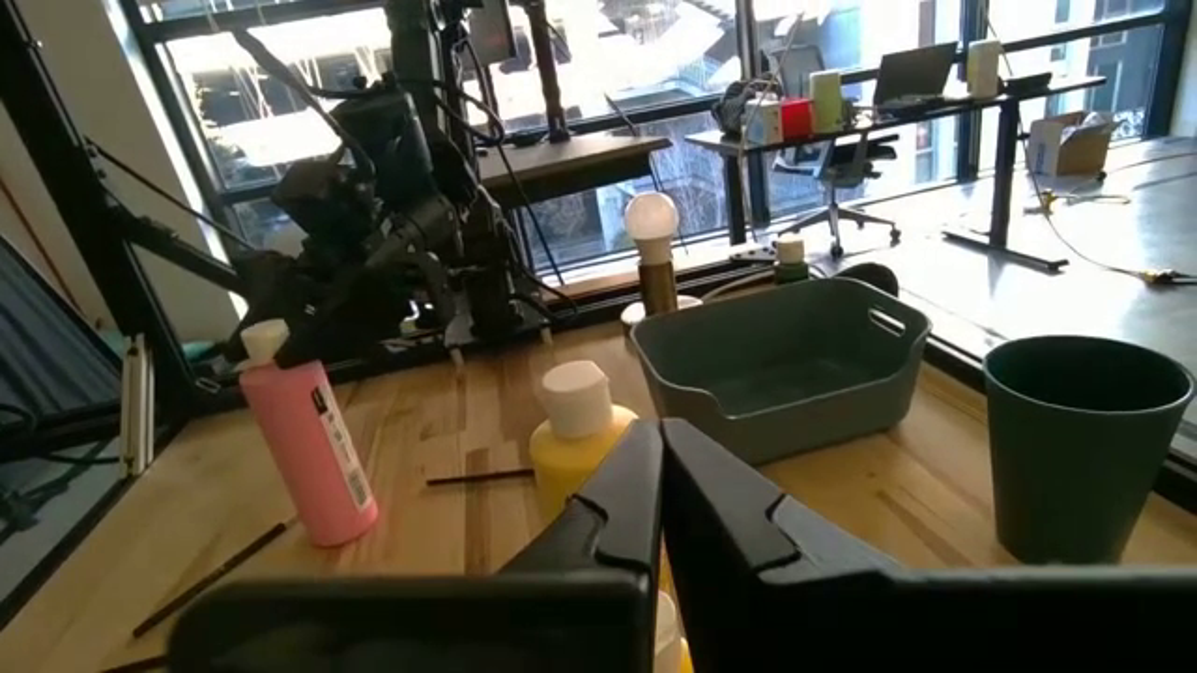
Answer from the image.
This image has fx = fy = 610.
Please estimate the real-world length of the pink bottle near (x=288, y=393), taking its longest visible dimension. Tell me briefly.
16.3 cm end to end.

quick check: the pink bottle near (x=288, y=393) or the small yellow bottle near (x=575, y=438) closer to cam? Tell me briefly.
The small yellow bottle.

